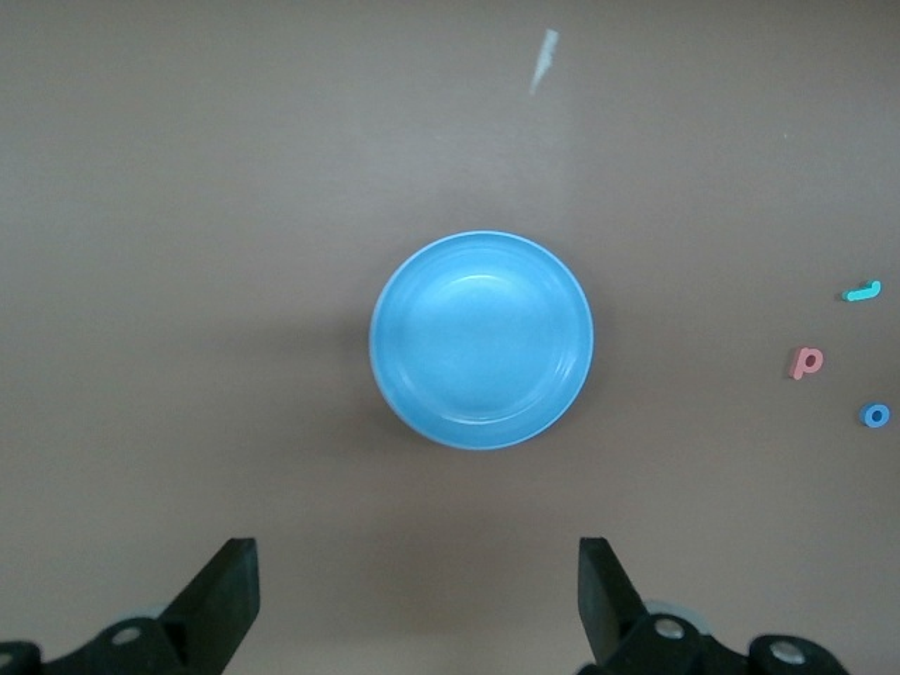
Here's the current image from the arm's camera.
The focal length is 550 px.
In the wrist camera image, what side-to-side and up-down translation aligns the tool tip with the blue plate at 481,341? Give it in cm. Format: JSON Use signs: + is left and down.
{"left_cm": -3.5, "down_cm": -3.5}
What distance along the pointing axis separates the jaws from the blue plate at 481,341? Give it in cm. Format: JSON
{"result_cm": 33.9}
